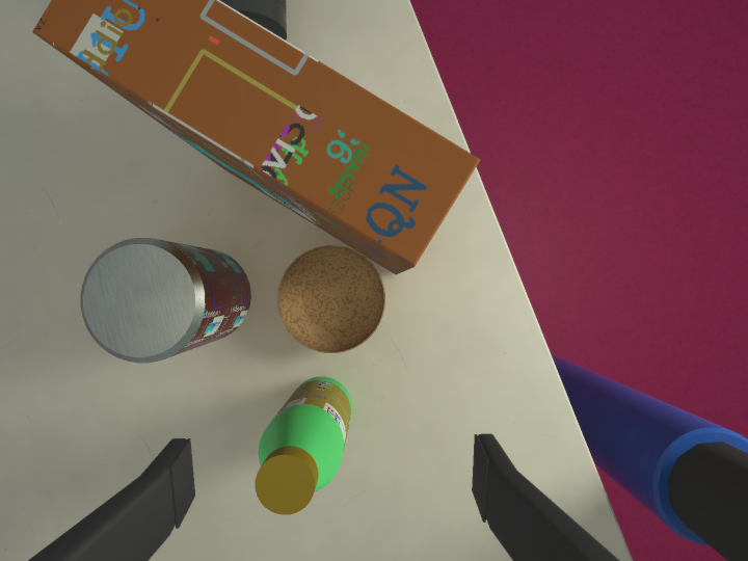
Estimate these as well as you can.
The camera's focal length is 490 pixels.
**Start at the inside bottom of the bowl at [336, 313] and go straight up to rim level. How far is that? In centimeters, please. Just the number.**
2.0

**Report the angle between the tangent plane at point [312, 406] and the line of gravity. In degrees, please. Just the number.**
0

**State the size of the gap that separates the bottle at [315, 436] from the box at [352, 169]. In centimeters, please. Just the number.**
9.7

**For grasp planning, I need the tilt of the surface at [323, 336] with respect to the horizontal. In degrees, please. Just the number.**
34

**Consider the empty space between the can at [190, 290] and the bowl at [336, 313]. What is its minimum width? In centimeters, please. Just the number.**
2.5

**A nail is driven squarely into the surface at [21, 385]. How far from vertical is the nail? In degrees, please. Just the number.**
0

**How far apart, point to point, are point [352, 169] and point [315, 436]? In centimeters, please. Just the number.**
16.1

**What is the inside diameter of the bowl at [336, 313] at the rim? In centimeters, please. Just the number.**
8.0

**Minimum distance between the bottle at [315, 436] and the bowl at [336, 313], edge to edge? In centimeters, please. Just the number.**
2.3

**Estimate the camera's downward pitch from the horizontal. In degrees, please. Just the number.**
89

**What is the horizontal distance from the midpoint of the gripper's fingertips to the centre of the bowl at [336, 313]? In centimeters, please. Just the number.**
5.7

